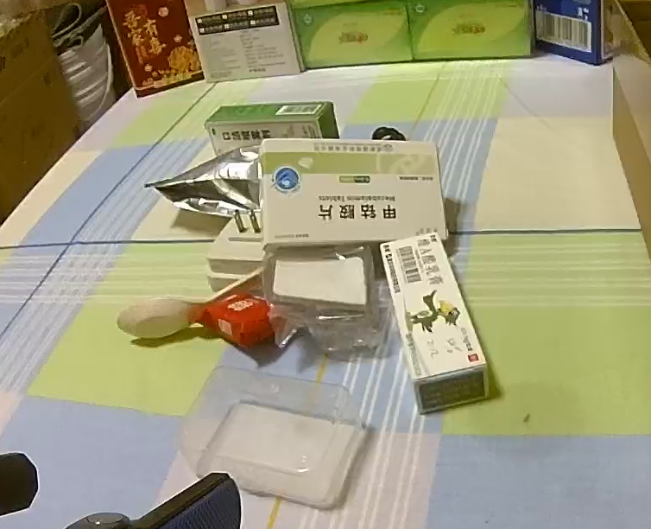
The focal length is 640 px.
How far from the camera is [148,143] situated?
703mm

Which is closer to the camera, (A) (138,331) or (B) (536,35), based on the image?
(A) (138,331)

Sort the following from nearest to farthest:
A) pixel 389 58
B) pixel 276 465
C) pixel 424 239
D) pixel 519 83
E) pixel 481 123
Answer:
pixel 276 465
pixel 424 239
pixel 481 123
pixel 519 83
pixel 389 58

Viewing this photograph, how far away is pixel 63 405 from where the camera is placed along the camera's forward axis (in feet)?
1.343

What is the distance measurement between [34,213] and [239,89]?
282 mm

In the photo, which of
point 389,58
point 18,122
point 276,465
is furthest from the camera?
point 18,122

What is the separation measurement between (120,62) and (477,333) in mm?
1675

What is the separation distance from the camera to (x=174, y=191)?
0.521 meters

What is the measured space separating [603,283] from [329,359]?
0.178m

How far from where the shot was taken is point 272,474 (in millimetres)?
326

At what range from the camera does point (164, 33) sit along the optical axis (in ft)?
2.523

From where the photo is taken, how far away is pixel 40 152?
141.1 centimetres

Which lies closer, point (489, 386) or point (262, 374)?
point (489, 386)

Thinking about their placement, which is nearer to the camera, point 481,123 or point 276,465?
point 276,465

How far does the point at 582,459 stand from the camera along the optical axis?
0.947 ft

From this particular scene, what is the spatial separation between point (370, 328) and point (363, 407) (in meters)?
0.051

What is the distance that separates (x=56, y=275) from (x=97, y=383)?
0.166m

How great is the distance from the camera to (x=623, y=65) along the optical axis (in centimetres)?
41.6

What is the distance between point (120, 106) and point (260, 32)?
220 millimetres

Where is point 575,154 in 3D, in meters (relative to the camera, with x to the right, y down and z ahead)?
(0.203, -0.094, 0.504)

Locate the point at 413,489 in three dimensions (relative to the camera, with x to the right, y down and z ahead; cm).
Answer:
(4.1, 10.9, 30.1)

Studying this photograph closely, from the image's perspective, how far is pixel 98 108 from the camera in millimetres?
1676

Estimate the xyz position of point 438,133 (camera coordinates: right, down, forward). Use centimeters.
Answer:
(9.9, -11.9, 57.3)
